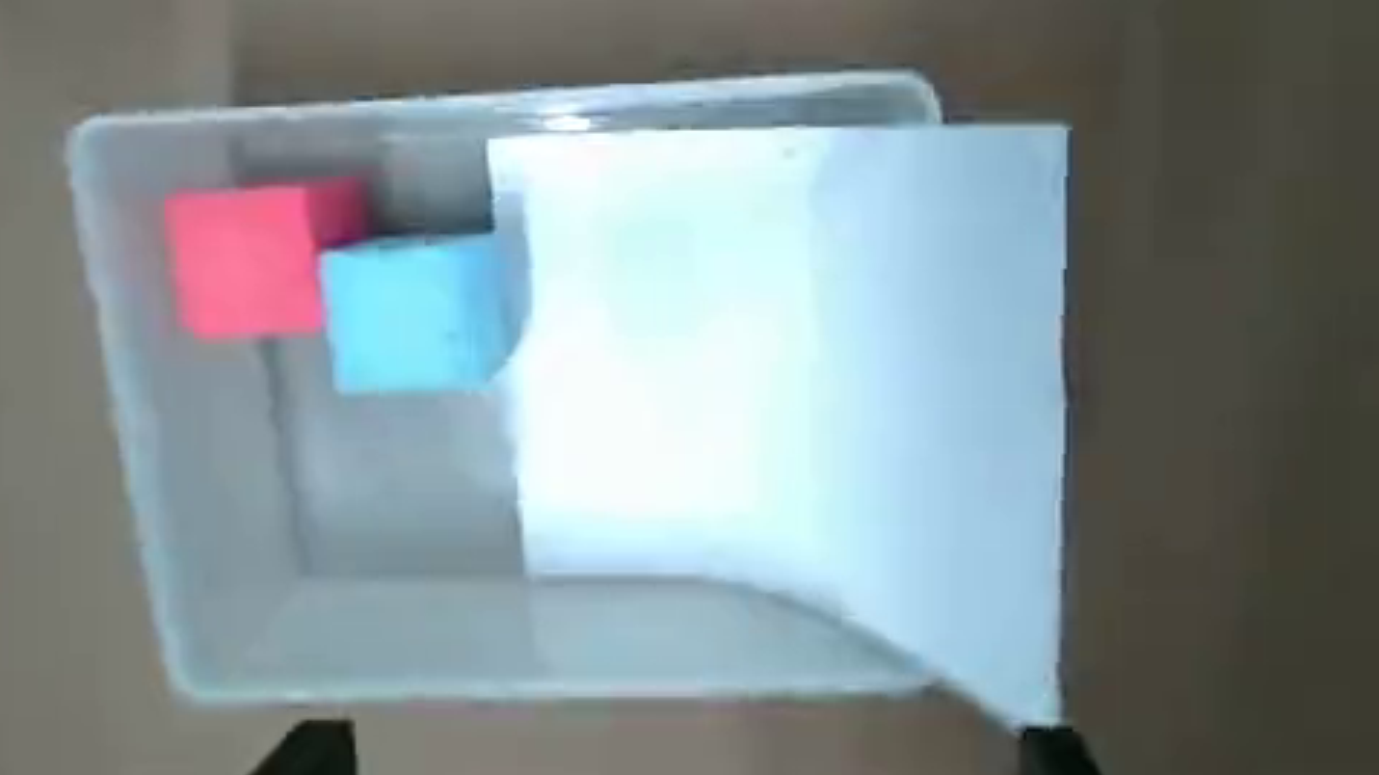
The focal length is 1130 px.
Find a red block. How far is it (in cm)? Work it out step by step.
Pixel: (261, 253)
Endpoints: (262, 186), (274, 336)
Span in the image = √((274 - 262)² + (336 - 186)²) = 150 px
Actual span ≈ 6.1 cm
Depth = focal length × actual span / span in the image = 1130 × 6.1 / 150 = 46.0 cm
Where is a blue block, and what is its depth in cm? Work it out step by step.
Pixel: (420, 307)
Endpoints: (327, 319), (503, 310)
Span in the image = √((503 - 327)² + (319 - 310)²) = 176 px
Actual span ≈ 7.1 cm
Depth = focal length × actual span / span in the image = 1130 × 7.1 / 176 = 45.6 cm
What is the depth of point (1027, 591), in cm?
37.0
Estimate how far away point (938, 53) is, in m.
0.478
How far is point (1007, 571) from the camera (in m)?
0.379
